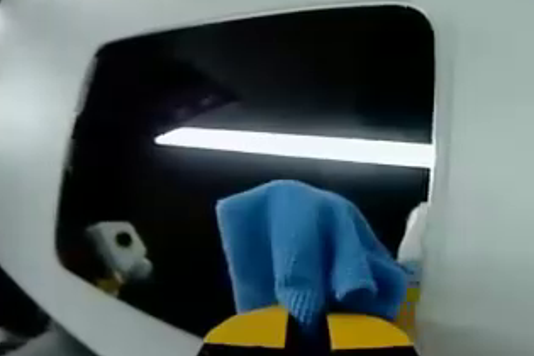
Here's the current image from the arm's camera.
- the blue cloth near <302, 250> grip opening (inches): 2.1
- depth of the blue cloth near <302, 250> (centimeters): 10.6
